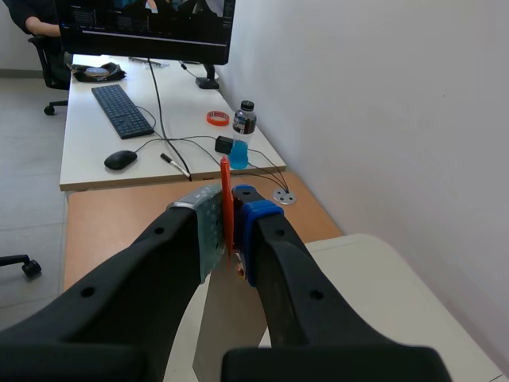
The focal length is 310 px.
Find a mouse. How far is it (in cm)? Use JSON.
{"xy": [119, 159], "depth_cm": 90.6}
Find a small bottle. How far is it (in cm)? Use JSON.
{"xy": [244, 122], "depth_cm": 91.7}
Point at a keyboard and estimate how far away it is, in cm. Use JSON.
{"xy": [128, 121], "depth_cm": 109.4}
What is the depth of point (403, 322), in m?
0.444
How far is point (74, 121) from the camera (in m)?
1.057
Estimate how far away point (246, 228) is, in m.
0.105
